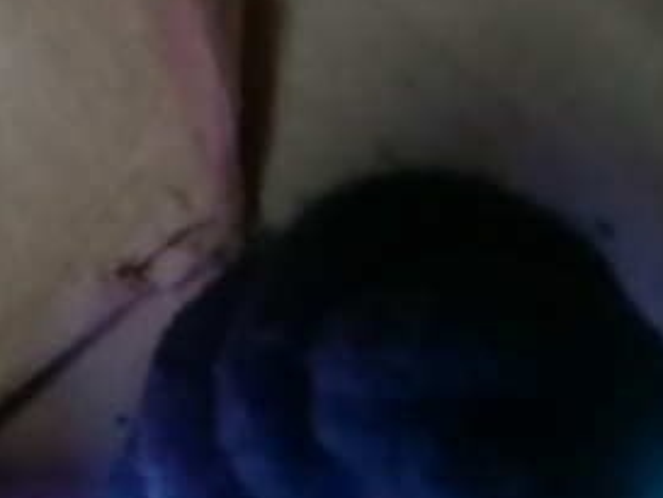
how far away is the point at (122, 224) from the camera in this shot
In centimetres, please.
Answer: About 7 cm.
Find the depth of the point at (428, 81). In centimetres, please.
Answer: About 6 cm.
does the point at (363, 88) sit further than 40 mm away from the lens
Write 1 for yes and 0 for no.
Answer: 1
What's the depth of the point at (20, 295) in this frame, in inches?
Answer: About 3 in.
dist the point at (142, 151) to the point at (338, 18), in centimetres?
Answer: About 2 cm.
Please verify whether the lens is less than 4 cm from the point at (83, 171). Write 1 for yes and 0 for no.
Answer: 0
